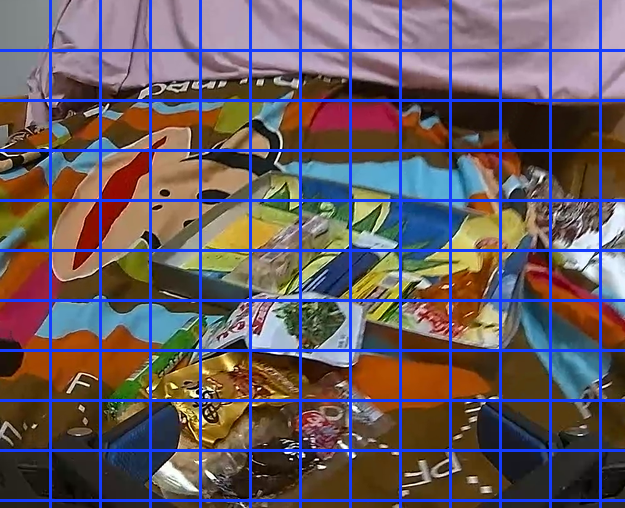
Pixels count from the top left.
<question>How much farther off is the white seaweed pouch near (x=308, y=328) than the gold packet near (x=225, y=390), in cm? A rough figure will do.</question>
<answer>6</answer>
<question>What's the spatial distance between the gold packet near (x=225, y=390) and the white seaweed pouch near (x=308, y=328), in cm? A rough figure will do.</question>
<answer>8</answer>
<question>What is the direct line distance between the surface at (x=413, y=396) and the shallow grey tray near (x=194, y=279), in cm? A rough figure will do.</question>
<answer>24</answer>
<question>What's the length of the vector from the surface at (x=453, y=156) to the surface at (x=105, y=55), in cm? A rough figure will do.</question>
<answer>75</answer>
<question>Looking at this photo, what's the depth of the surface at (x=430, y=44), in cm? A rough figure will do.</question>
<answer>71</answer>
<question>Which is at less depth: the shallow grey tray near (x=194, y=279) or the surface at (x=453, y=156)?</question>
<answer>shallow grey tray near (x=194, y=279)</answer>
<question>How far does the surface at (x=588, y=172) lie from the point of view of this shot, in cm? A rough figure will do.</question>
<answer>72</answer>
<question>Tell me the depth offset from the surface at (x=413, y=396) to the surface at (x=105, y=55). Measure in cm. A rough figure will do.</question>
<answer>56</answer>
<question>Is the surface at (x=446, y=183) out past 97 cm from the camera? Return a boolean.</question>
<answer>false</answer>
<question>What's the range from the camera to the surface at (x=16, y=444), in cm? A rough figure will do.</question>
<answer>21</answer>
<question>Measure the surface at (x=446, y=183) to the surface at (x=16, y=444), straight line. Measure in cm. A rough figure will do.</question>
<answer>60</answer>
